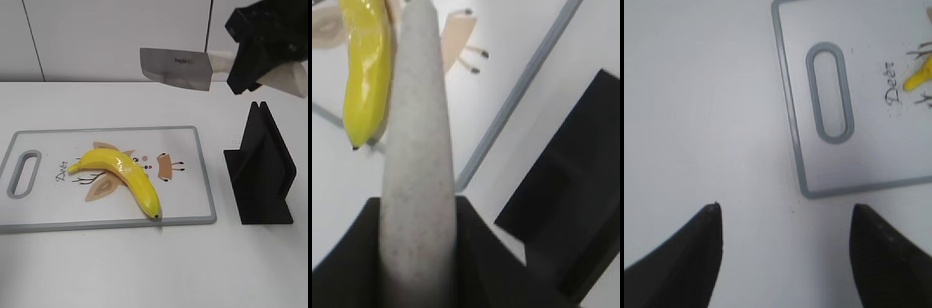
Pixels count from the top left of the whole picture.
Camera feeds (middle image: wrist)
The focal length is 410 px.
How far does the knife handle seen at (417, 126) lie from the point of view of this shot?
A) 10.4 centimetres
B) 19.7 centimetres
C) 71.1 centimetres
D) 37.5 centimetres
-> A
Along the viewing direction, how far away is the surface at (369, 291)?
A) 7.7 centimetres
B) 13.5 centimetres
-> A
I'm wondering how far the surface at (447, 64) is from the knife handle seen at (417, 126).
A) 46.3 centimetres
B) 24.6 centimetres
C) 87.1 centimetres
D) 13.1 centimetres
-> B
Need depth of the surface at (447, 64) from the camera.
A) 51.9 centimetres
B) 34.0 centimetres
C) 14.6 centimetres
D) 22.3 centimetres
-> B
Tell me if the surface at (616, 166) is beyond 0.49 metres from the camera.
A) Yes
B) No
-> B
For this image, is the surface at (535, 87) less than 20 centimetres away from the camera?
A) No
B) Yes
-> A
